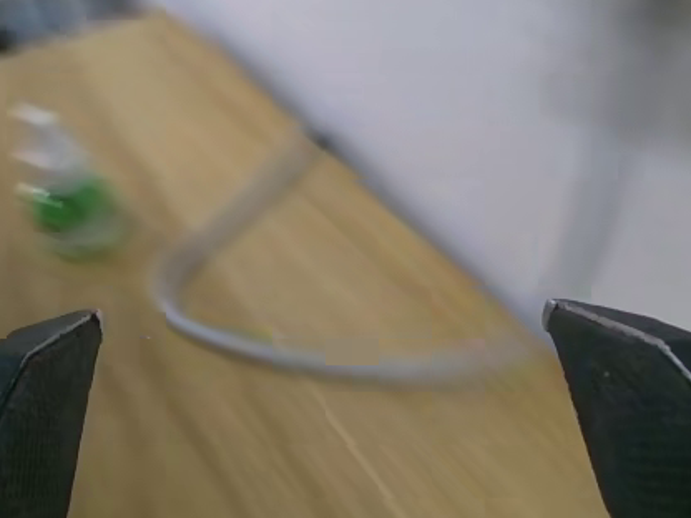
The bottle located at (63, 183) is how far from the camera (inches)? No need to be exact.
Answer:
15 inches
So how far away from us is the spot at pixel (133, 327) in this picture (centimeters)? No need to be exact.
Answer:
35 centimeters
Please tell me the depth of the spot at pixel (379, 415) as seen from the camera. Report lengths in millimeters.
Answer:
311 millimeters
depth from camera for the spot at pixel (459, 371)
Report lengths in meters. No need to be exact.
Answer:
0.33 meters
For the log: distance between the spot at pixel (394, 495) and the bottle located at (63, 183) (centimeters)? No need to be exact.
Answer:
26 centimeters
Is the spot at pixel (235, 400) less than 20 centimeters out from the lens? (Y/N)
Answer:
N
